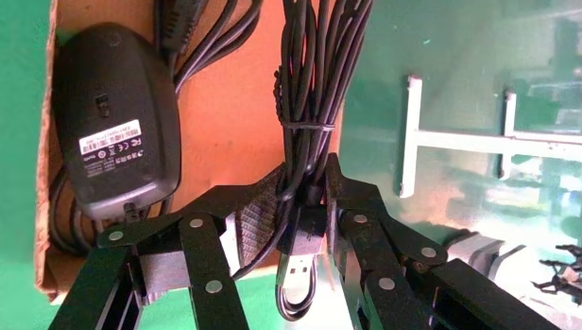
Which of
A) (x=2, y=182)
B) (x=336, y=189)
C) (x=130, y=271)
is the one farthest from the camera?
(x=2, y=182)

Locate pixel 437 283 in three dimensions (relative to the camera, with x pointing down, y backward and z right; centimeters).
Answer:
(2.7, -9.5, 3.4)

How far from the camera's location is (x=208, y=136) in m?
0.298

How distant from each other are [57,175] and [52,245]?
0.043m

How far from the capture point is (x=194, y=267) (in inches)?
3.65

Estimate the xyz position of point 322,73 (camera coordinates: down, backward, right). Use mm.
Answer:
(-30, -134, 10)

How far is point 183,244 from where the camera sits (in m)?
0.101

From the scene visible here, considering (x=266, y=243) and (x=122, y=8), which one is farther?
(x=122, y=8)

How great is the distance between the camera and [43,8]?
223 millimetres

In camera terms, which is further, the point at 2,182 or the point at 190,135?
the point at 190,135

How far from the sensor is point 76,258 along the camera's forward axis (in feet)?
0.829

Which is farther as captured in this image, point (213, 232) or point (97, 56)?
point (97, 56)

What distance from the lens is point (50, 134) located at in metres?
0.235

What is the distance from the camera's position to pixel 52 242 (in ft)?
0.801

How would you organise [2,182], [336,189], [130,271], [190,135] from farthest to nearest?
[190,135]
[2,182]
[336,189]
[130,271]

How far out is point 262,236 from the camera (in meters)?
0.136

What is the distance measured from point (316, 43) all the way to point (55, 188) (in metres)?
0.188

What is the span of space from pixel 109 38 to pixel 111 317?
0.182 m

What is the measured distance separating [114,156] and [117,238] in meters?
0.131

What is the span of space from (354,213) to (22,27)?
8.32 inches

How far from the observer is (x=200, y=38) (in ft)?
0.925

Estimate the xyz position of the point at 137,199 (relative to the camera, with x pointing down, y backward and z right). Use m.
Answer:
(0.019, -0.227, -0.085)

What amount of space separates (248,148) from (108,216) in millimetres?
123
